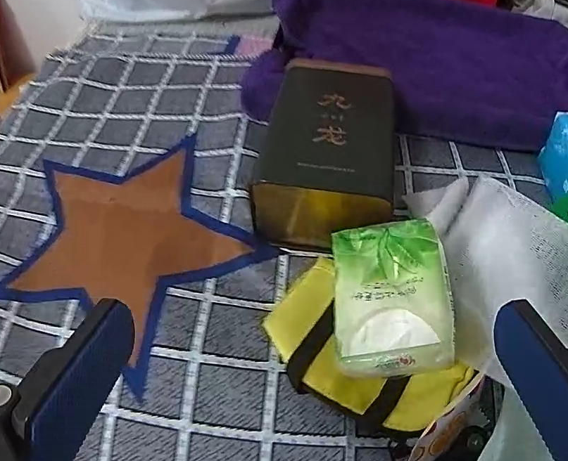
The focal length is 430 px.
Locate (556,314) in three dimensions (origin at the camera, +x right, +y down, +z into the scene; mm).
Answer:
(120, 41, 164)

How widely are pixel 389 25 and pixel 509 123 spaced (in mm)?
198

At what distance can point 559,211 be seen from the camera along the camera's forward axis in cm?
22.5

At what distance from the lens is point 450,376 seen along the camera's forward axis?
192 millimetres

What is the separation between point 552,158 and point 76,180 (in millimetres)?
365

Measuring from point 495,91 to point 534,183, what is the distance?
111mm

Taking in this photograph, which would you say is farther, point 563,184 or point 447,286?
point 563,184

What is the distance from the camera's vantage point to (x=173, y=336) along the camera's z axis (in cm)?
23.6

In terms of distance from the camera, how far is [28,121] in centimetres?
33.6

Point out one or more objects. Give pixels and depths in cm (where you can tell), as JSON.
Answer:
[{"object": "checked cloth", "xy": [181, 450], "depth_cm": 20.2}, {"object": "green tissue pack", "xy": [389, 296], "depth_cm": 19.8}, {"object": "yellow pouch", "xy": [364, 384], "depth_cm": 20.4}, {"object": "dark tin", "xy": [326, 148], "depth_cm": 23.8}, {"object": "white mesh bag", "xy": [533, 261]}]

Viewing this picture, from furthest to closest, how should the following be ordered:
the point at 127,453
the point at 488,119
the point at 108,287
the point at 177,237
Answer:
the point at 488,119, the point at 177,237, the point at 108,287, the point at 127,453

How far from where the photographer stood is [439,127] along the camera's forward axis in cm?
31.6

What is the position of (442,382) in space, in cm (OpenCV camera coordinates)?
(7.5, 7.6, 19.2)

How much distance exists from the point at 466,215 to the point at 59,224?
262mm

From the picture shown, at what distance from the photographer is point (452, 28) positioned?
423 mm

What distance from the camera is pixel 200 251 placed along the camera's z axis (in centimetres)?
27.1

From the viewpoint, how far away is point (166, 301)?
24.9cm

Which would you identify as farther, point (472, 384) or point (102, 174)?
point (102, 174)
